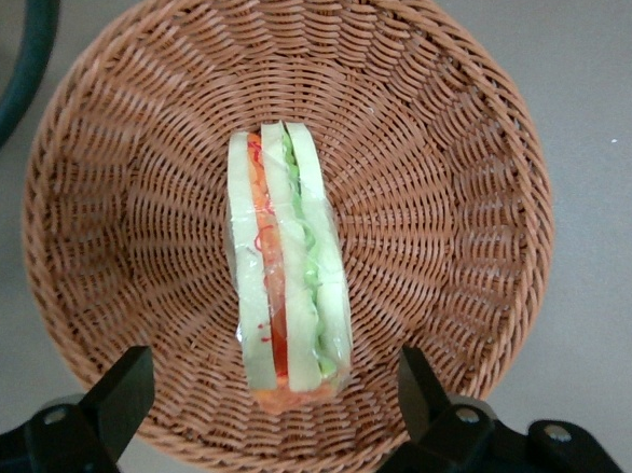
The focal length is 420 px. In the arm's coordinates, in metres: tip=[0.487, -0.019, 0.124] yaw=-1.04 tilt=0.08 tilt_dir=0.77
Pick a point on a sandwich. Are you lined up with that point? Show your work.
Sandwich: pixel (285, 286)
Spot straight below the gripper: (281, 341)
Gap right in the image ≈ 0.001 m
Gap up in the image ≈ 0.021 m
Image right, in the arm's axes = (cos(yaw), sin(yaw)) = (cos(-1.04), sin(-1.04)) = (0.506, -0.862)
Image up, in the arm's axes = (-sin(yaw), cos(yaw)) = (0.862, 0.506)
Move = gap right · image right + gap up · image up = 0.001 · (0.506, -0.862) + 0.021 · (0.862, 0.506) = (0.019, 0.010) m
New position = tip + move = (0.487, -0.019) + (0.019, 0.010) = (0.506, -0.009) m
Distance to move = √(0.019² + 0.010²) = 0.021 m
Lined up (within 0.02 m)? 0.021 ≥ 0.02, so no
